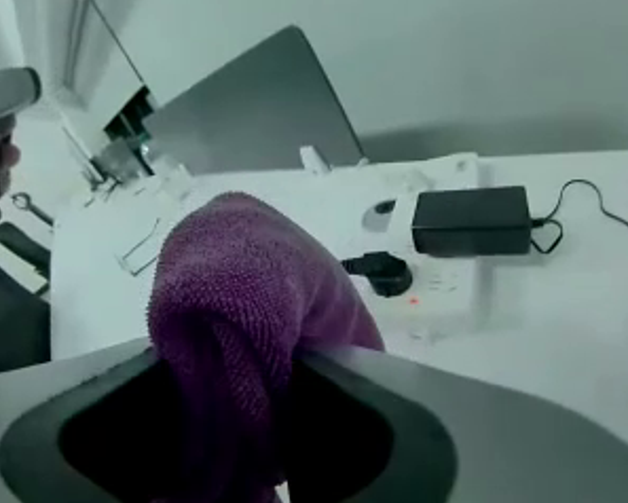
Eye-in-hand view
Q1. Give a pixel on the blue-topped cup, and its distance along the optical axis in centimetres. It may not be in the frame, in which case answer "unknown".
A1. unknown

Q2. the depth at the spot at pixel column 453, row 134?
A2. 67.0 cm

